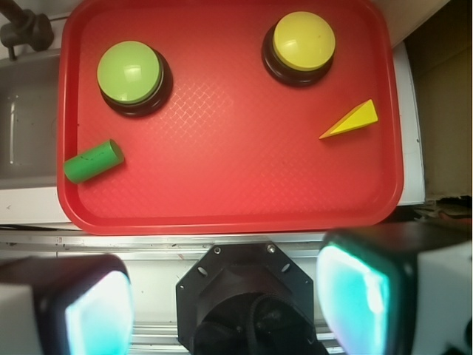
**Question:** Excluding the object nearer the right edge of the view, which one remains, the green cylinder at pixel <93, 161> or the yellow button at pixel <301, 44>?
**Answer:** The green cylinder.

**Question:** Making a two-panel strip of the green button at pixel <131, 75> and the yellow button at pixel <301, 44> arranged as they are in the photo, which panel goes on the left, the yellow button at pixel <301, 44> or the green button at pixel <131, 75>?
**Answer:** The green button.

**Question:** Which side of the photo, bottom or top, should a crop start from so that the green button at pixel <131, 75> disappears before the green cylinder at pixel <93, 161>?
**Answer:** Top.

